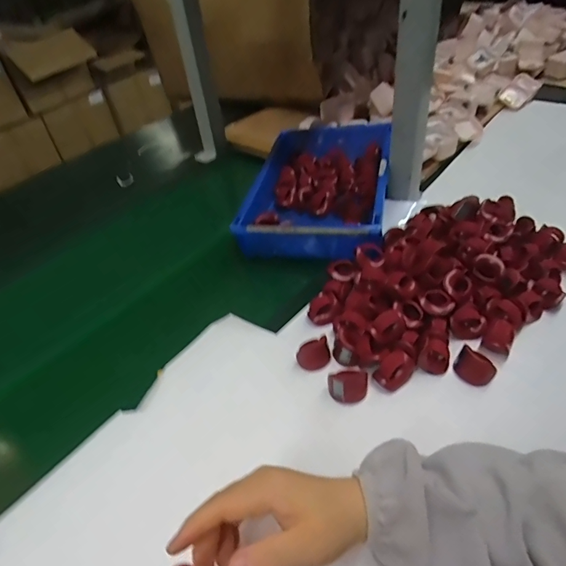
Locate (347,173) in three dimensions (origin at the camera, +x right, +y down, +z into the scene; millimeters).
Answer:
(106, -179, 683)

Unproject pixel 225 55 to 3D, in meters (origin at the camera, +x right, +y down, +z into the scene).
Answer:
(-0.138, -0.547, 1.008)

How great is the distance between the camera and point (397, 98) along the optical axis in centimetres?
56.9

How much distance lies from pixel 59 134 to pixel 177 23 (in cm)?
194.5

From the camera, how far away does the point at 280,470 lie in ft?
1.01

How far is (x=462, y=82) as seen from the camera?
902mm

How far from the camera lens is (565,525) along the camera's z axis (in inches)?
10.58

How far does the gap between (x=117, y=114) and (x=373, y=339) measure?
2.65 meters

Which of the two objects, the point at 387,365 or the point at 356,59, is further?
the point at 356,59

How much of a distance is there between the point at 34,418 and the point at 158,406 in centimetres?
110.6

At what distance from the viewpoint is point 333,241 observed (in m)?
0.56

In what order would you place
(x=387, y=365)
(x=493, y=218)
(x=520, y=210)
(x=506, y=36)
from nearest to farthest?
(x=387, y=365)
(x=493, y=218)
(x=506, y=36)
(x=520, y=210)

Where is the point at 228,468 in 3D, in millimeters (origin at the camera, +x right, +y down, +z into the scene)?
(-62, 210, 476)

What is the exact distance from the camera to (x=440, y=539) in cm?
27.6

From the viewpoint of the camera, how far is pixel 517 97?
920 mm

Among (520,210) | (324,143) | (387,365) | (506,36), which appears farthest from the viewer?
(520,210)

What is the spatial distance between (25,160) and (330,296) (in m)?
2.40

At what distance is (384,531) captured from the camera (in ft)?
0.94

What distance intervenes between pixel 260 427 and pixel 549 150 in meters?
0.95

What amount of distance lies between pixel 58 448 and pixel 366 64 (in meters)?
1.45

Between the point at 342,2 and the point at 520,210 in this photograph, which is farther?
the point at 520,210

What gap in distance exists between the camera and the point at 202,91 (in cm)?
83.1

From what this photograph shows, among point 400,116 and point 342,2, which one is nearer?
point 400,116
